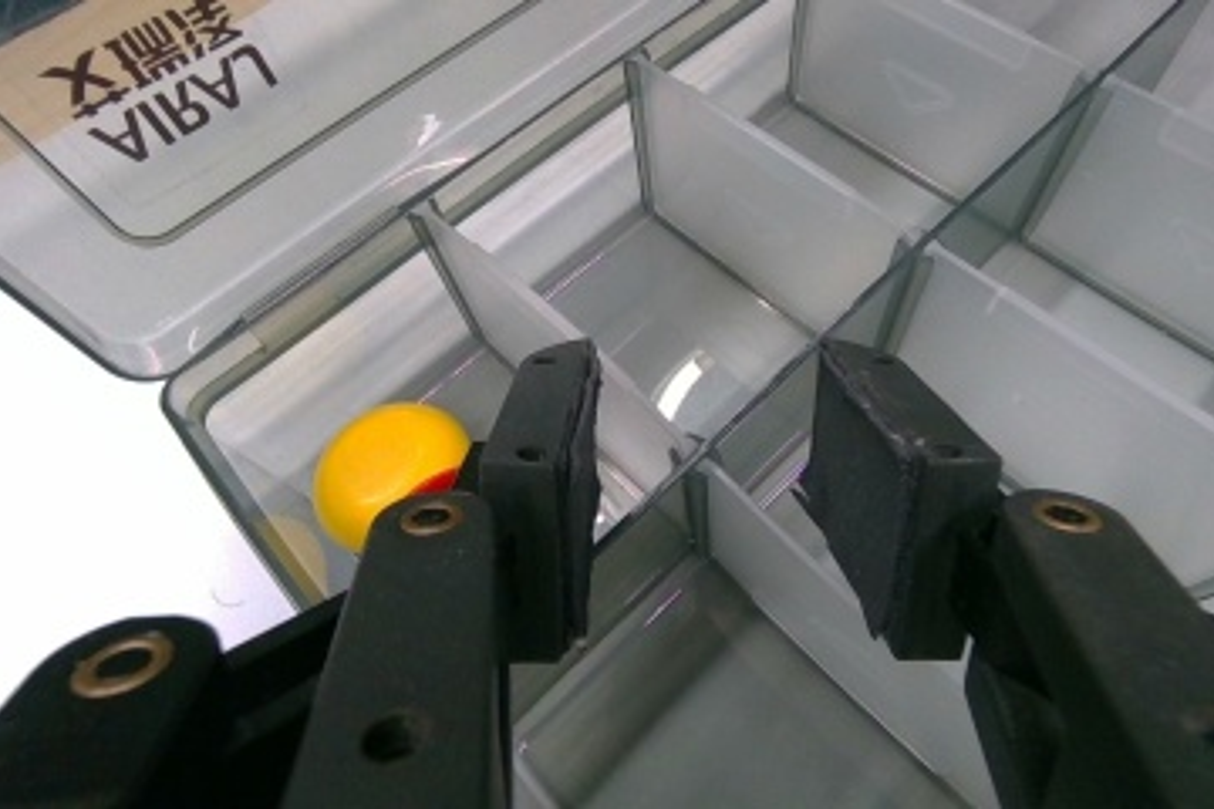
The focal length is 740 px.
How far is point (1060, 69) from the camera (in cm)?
12.6
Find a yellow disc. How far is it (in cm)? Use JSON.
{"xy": [396, 453], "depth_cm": 12.6}
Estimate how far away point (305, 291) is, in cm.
11.5
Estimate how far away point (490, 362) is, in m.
0.154
